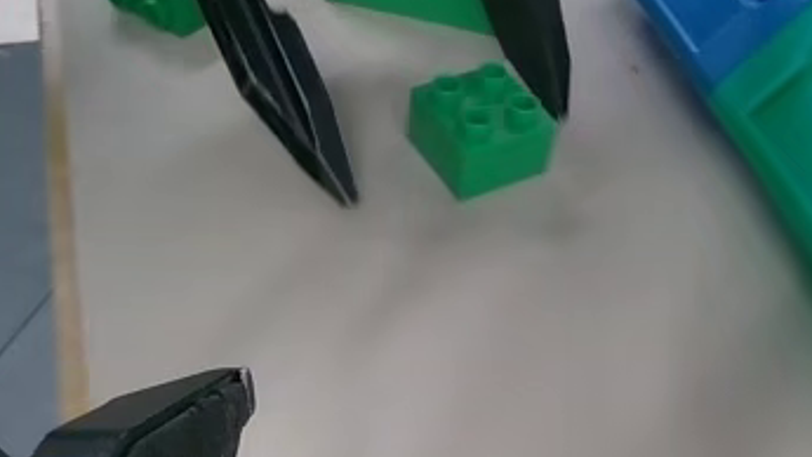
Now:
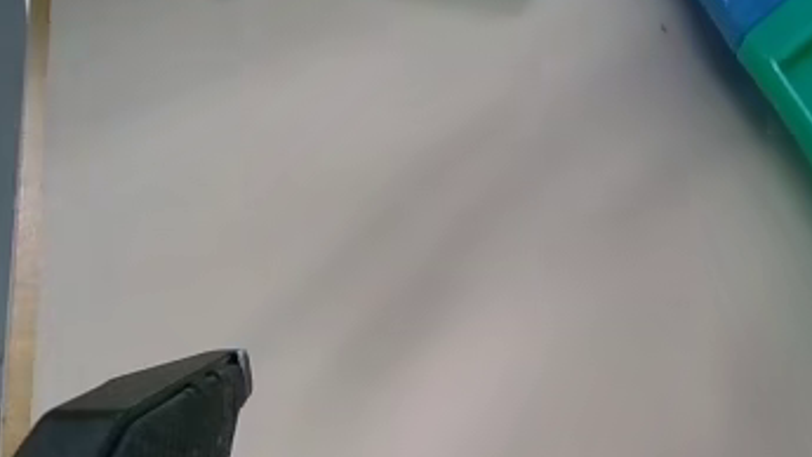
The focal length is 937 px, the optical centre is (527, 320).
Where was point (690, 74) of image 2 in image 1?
[664, 115]
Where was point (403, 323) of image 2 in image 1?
[420, 369]
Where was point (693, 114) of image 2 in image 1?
[668, 154]
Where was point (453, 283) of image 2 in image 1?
[461, 328]
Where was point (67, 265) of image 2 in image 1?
[105, 328]
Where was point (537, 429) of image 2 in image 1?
out of view
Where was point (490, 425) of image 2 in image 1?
out of view
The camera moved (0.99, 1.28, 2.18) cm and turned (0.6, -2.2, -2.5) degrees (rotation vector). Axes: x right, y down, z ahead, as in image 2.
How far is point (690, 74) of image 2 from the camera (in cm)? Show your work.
Same point in image 1: (664, 115)
Lens distortion: small
Without the rotation = (664, 115) rotated by (-0.6, 2.2, 2.5) degrees = (709, 131)
Disparity in y = 131 − 74 = 57 px
Pixels from centre = 131 − 320 = -189 px
Depth = (focal length × move down − pixels from centre × move ahead) ÷ disparity = (937 × 1.28 − (-189) × 2.18) ÷ 57 = (1199.36 − (-412.02)) ÷ 57 = 1611.38 ÷ 57 = 28.3 cm
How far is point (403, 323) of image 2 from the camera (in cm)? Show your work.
Same point in image 1: (420, 369)
Lens distortion: small
Without the rotation = (420, 369) rotated by (-0.6, 2.2, 2.5) degrees = (454, 375)
Disparity in y = 375 − 323 = 52 px
Pixels from centre = 375 − 320 = 55 px
Depth = (focal length × move down − pixels from centre × move ahead) ÷ disparity = (937 × 1.28 − 55 × 2.18) ÷ 52 = (1199.36 − 119.9) ÷ 52 = 1079.46 ÷ 52 = 20.8 cm
